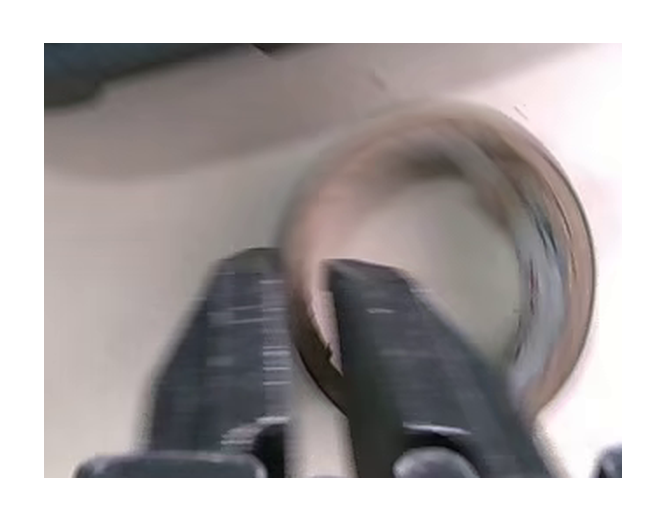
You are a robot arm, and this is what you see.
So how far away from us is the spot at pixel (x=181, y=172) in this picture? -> about 116 millimetres
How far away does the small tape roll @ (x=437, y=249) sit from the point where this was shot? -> about 121 millimetres
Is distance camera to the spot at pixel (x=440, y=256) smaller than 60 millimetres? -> no
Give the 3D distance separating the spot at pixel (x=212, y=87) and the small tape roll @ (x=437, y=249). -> about 47 millimetres
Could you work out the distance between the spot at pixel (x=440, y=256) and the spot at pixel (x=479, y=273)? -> about 8 millimetres
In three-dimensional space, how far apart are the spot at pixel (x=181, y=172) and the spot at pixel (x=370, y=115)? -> about 34 millimetres
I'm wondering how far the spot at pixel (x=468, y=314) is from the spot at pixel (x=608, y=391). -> about 31 millimetres
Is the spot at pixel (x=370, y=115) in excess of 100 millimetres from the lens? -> yes
